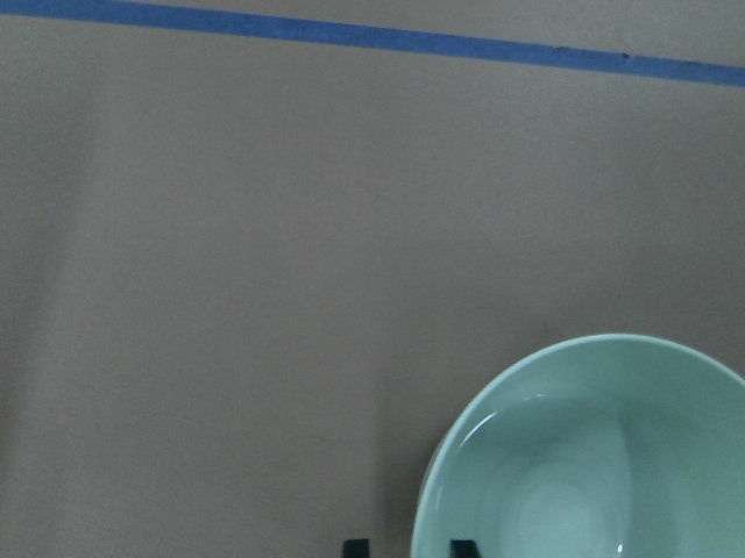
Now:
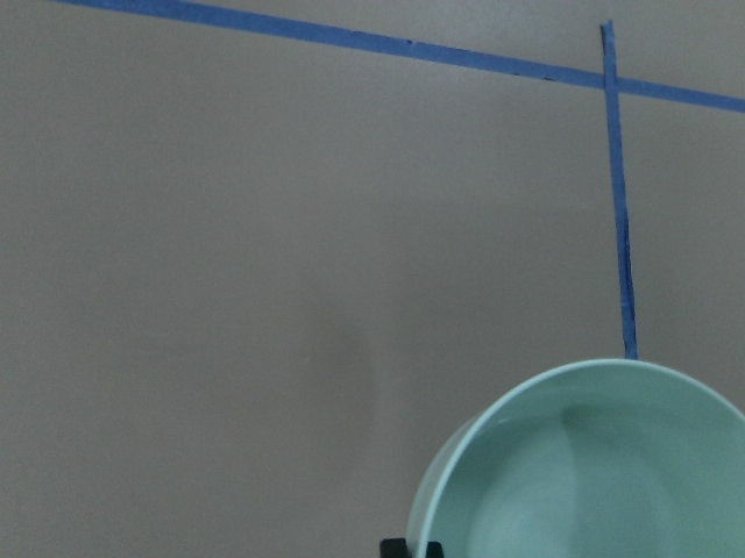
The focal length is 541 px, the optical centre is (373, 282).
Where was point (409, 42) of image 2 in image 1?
[625, 56]
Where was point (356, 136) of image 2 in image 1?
[567, 171]
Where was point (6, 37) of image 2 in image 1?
[171, 74]
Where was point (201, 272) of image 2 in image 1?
[382, 344]
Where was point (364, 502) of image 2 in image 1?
out of view
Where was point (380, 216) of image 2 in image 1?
[603, 272]
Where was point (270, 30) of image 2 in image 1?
[459, 52]
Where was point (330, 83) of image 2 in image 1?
[531, 108]
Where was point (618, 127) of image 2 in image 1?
out of view
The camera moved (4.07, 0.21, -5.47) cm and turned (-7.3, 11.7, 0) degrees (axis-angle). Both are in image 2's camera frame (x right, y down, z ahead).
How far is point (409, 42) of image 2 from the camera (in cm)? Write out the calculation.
In image 1: (625, 56)
Lens distortion: small
Without the rotation = (625, 56) rotated by (7.3, -11.7, 0) degrees = (512, -10)
Disparity in x = 512 - 409 = 103 px
Pixels from centre = 512 - 373 = 139 px
Depth = (focal length · move right - pixels from centre · move ahead) / disparity = (541 · 4.07 - 139 · (-5.47)) / 103 = (2201.87 - (-760.33)) / 103 = 2962.2 / 103 = 28.8 cm
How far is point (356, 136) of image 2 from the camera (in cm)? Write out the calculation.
In image 1: (567, 171)
Lens distortion: small
Without the rotation = (567, 171) rotated by (7.3, -11.7, 0) degrees = (454, 104)
Disparity in x = 454 - 356 = 98 px
Pixels from centre = 454 - 373 = 81 px
Depth = (focal length · move right - pixels from centre · move ahead) / disparity = (541 · 4.07 - 81 · (-5.47)) / 98 = (2201.87 - (-443.07)) / 98 = 2644.94 / 98 = 27.0 cm
